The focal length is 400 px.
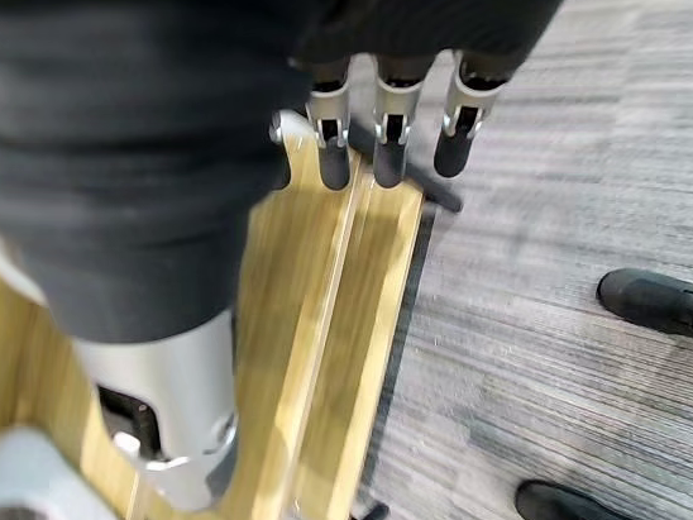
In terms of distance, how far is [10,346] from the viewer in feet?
1.167

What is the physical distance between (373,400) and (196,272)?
588 millimetres

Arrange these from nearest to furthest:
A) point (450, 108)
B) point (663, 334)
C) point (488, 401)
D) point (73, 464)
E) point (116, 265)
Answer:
1. point (116, 265)
2. point (450, 108)
3. point (73, 464)
4. point (663, 334)
5. point (488, 401)

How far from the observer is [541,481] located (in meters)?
0.577

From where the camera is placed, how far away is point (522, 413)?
597mm

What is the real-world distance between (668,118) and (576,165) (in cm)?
11.4

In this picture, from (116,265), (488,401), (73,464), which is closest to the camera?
(116,265)

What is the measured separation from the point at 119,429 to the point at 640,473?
0.661 m

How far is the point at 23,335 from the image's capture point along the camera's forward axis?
14.21 inches

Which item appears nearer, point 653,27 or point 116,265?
point 116,265

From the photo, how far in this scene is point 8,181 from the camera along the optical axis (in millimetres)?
43

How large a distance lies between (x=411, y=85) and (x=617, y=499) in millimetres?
633

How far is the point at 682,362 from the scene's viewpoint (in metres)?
0.524

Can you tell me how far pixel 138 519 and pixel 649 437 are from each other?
1.920ft

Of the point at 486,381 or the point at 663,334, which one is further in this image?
the point at 486,381

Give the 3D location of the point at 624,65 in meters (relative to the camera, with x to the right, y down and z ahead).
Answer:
(0.379, -0.268, 0.585)

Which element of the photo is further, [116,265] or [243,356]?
[243,356]

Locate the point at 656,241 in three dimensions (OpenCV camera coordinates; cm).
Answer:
(39.7, -2.4, 55.1)

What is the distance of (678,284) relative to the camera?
0.518 meters

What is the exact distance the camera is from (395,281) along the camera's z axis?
23.92 inches

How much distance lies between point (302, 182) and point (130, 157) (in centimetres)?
41.0

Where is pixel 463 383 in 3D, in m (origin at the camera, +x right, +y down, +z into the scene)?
(0.180, 0.193, 0.639)

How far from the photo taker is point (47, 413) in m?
0.330
